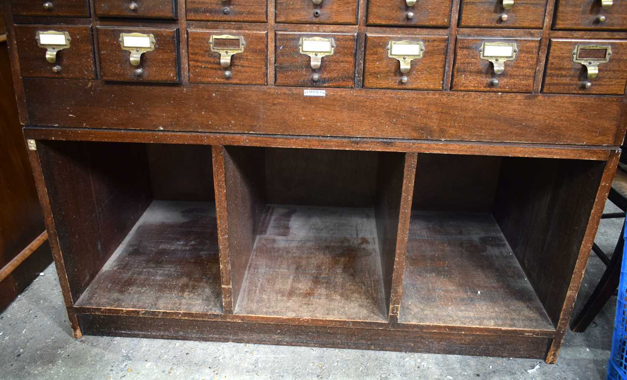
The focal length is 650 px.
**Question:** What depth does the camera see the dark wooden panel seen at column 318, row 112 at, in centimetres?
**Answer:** About 122.0 centimetres

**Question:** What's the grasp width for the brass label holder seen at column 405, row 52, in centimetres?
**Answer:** About 6.5 centimetres

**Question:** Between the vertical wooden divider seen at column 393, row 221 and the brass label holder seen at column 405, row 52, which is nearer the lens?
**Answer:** The brass label holder

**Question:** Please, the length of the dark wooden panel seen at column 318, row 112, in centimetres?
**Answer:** About 108.6 centimetres

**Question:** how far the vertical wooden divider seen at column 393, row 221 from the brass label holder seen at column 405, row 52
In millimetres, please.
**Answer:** About 366 millimetres

